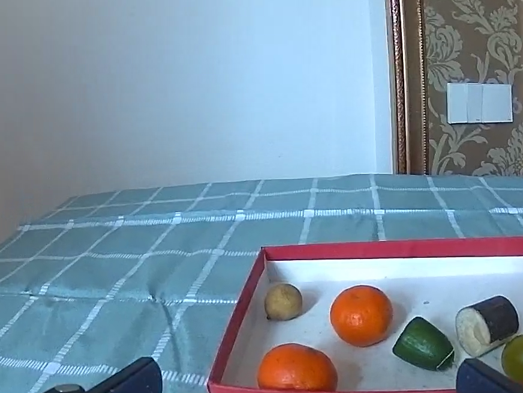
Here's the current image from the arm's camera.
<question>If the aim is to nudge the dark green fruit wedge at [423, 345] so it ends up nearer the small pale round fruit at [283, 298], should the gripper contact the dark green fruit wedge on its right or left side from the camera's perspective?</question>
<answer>right</answer>
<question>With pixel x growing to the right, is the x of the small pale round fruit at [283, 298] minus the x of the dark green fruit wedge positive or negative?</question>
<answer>negative</answer>
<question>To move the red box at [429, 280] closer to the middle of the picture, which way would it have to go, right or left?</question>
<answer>left</answer>
